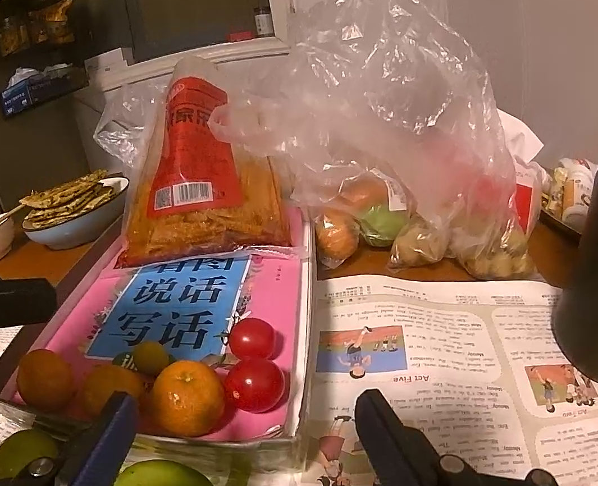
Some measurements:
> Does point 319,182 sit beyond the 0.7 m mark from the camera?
No.
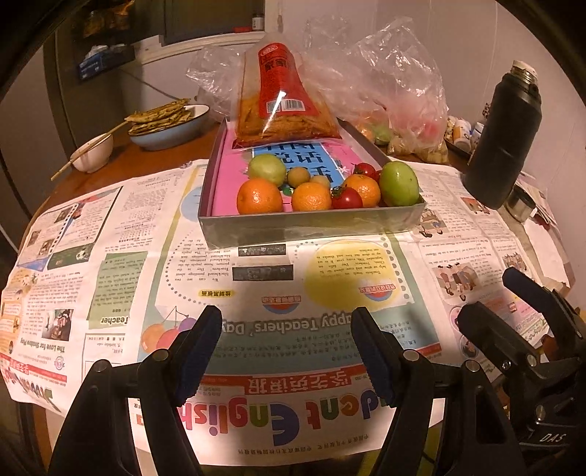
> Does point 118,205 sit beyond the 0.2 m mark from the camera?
Yes.
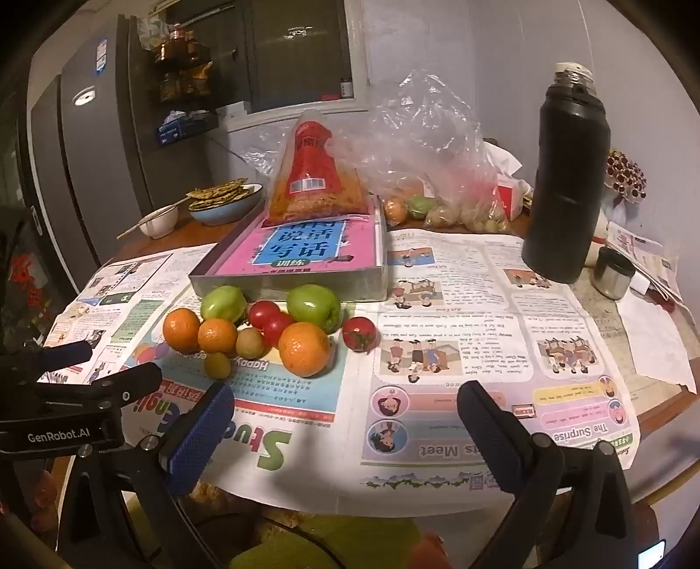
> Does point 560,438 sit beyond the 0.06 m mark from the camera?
Yes.
